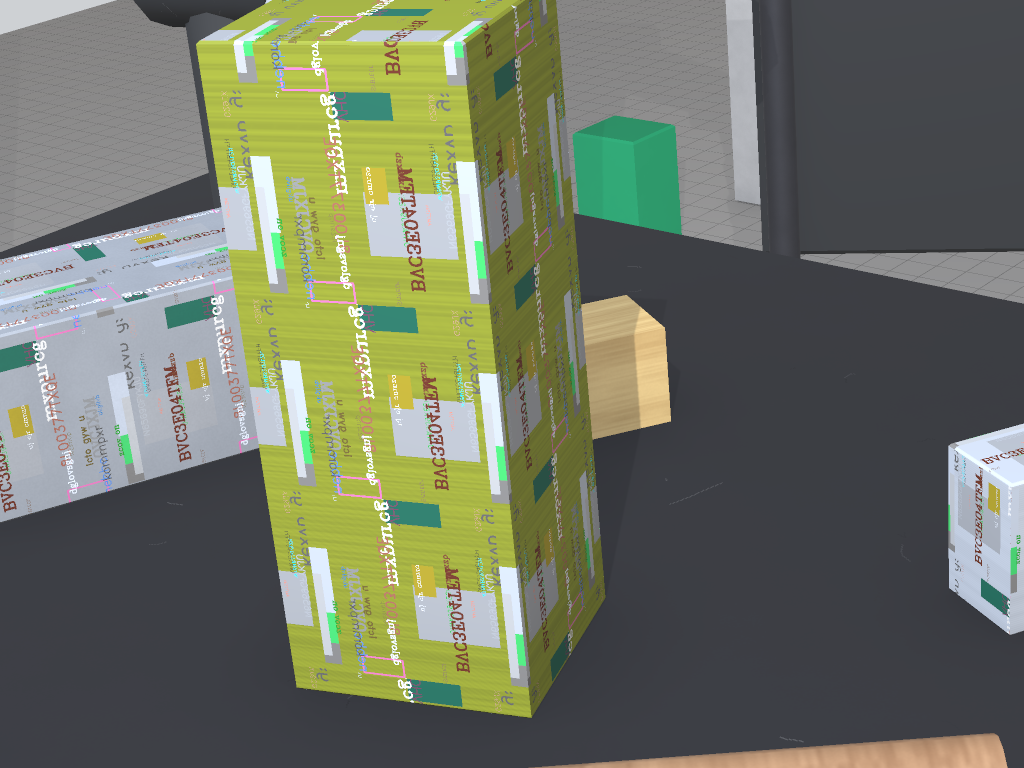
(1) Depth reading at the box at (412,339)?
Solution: 53.2 centimeters
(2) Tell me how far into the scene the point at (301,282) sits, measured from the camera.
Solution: 53.6 centimeters
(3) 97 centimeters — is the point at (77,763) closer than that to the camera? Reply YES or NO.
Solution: YES
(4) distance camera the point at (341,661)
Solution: 58.6 centimeters
